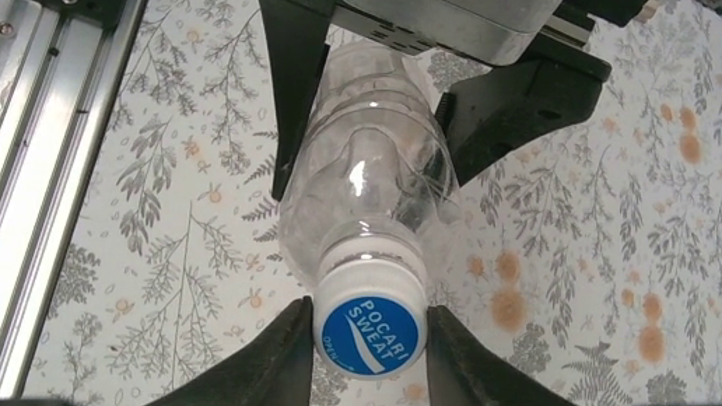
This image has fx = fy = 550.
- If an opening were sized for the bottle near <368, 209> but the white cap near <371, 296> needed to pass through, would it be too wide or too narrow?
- Too wide
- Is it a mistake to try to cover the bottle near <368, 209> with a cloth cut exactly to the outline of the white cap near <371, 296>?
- Yes
